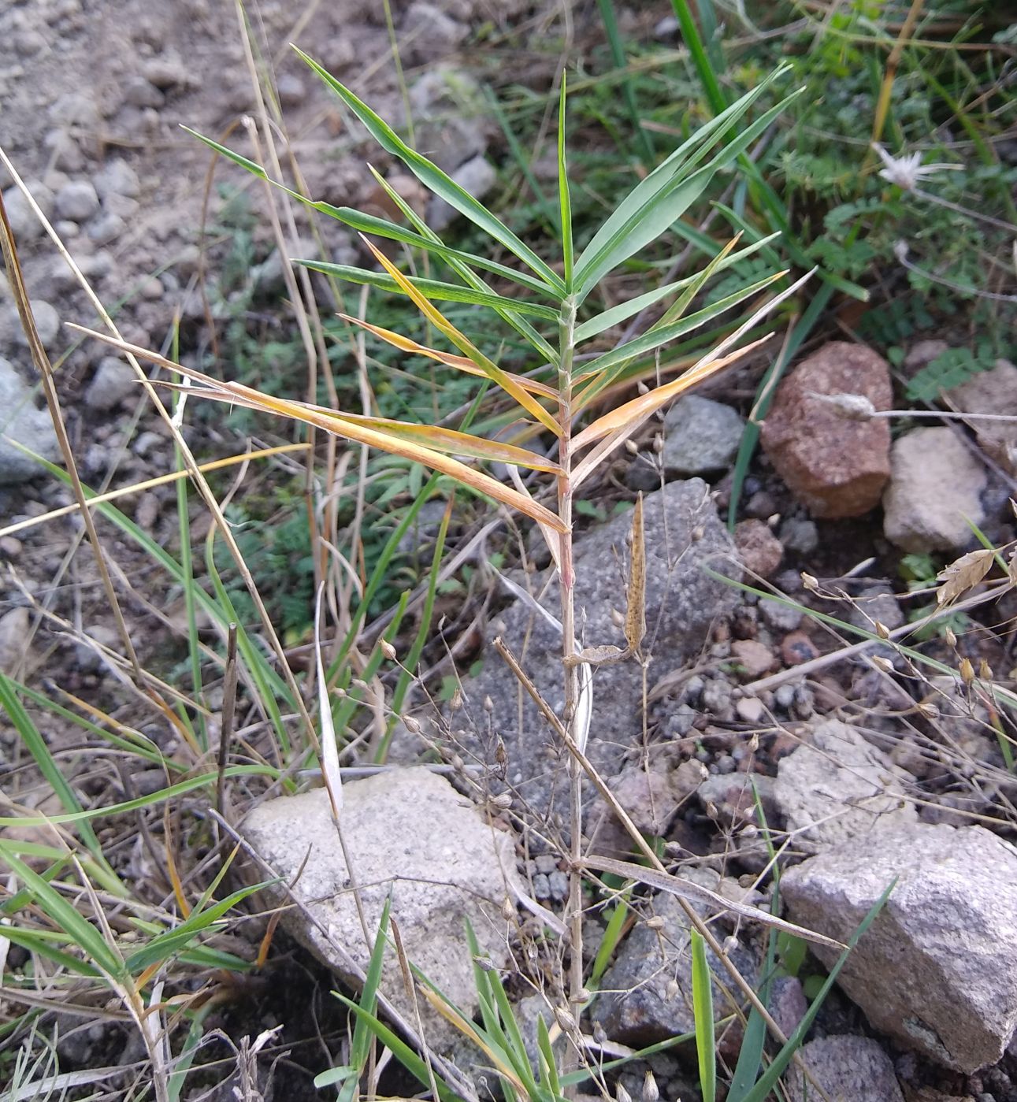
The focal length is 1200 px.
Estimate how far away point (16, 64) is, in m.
0.71
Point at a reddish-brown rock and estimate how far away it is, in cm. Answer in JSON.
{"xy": [828, 435], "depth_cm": 54.1}
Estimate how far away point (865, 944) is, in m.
0.40
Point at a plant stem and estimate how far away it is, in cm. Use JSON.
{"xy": [569, 652], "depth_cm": 37.5}
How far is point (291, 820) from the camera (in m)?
0.46
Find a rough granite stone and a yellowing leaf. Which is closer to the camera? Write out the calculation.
Rough granite stone: at (597, 601), depth: about 52.8 cm
Yellowing leaf: at (351, 431), depth: about 33.6 cm
Compare the depths: 33.6 < 52.8
Closer to the camera: yellowing leaf
